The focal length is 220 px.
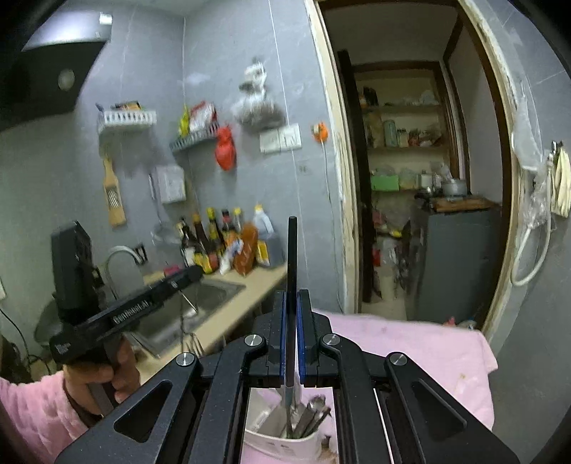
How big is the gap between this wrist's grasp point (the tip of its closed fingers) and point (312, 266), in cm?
77.4

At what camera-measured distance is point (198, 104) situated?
2.837ft

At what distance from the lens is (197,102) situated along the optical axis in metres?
0.867

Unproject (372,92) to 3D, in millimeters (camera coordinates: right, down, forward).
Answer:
(752, -1309, 1510)

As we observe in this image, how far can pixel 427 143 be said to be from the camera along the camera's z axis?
4.861 feet

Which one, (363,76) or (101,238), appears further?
(363,76)

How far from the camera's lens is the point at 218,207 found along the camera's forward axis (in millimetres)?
1007

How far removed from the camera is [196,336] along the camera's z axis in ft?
1.701

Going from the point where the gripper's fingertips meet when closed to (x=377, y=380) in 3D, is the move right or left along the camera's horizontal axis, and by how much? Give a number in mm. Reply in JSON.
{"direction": "right", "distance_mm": 30}

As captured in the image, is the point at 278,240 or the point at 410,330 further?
the point at 278,240

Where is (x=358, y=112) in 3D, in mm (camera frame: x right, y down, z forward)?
(510, -926, 1336)

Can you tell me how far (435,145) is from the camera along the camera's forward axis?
4.757ft

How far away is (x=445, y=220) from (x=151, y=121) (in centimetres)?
140.4

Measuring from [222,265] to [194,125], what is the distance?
62.0 cm

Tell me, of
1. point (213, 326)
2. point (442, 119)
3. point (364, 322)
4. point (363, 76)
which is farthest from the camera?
point (363, 76)

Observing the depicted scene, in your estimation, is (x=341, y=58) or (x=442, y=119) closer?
(x=341, y=58)

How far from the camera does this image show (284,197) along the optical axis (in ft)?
2.765

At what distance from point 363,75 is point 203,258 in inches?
78.68

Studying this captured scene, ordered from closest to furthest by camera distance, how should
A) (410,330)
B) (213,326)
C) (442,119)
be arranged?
(410,330)
(213,326)
(442,119)

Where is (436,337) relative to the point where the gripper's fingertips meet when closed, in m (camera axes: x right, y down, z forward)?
(0.341, 0.185, 0.254)

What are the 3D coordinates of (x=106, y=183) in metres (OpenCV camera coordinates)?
(-0.700, -0.222, 0.615)

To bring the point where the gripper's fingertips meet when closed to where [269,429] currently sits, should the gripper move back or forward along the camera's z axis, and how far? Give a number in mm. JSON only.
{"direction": "forward", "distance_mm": 75}

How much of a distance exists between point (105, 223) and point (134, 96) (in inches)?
23.05

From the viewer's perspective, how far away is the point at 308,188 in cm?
79.2

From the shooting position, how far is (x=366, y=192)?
5.050 feet

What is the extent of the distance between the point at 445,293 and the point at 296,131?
44.61 inches

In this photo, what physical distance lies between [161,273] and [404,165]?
6.531 ft
